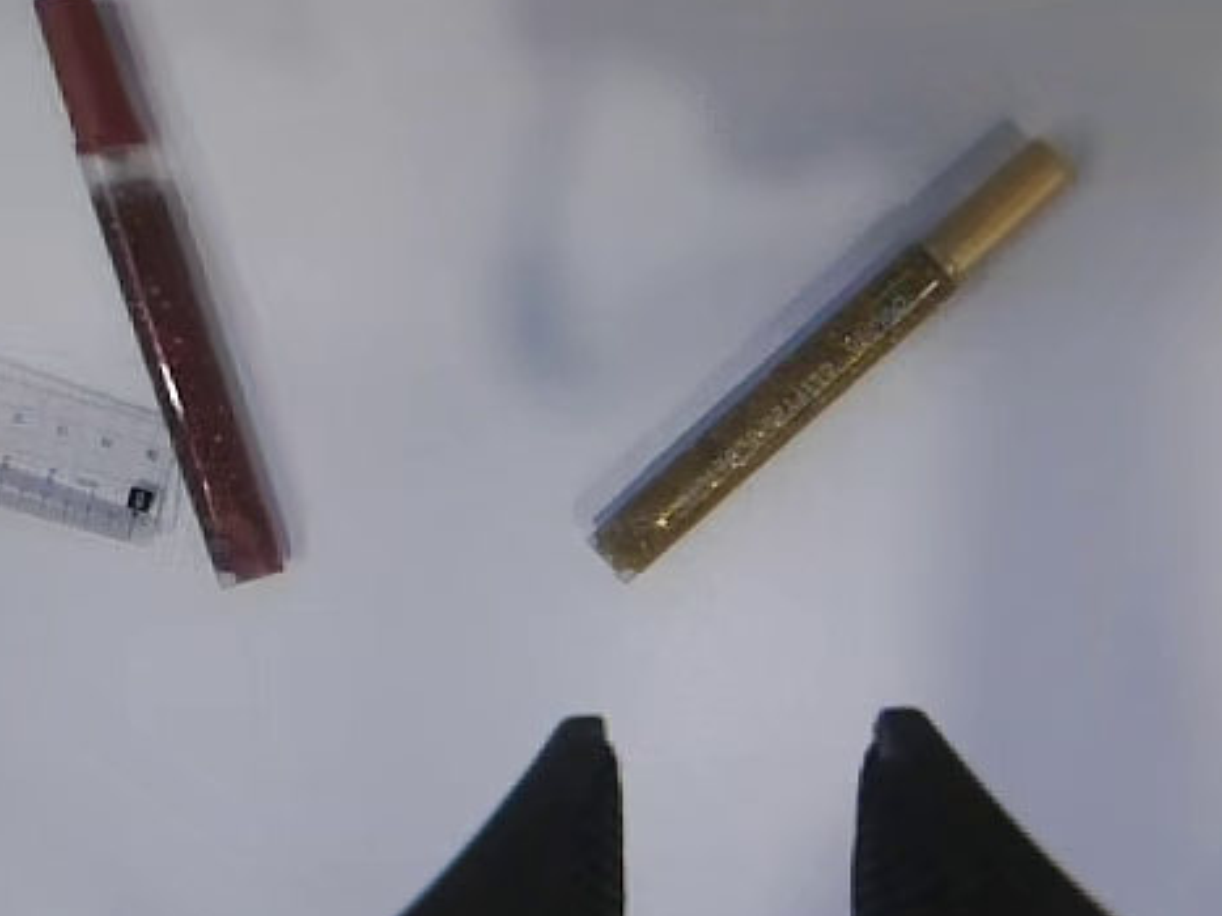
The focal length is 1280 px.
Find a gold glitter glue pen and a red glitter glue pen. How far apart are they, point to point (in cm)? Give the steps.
Gold glitter glue pen: pixel (830, 357), depth ≈ 27.6 cm
Red glitter glue pen: pixel (160, 278), depth ≈ 28.3 cm
Difference across the image ≈ 14.7 cm
Depth difference = 28.3 - 27.6 = 0.7 cm
Total distance = √(difference across the image² + depth difference²) = √(14.7² + 0.7²) = 14.7 cm
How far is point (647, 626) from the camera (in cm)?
30.2
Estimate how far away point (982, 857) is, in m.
0.090
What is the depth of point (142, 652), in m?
0.310
